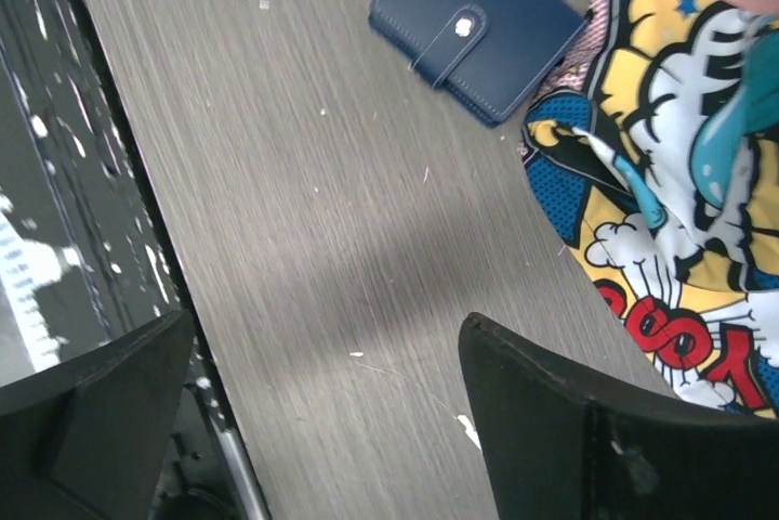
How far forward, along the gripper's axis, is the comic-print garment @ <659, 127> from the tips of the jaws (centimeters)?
13.1 cm
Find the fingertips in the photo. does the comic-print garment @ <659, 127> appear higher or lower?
higher
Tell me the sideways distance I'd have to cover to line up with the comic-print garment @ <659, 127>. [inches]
right by 7.0 in
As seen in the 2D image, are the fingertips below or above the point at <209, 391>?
above
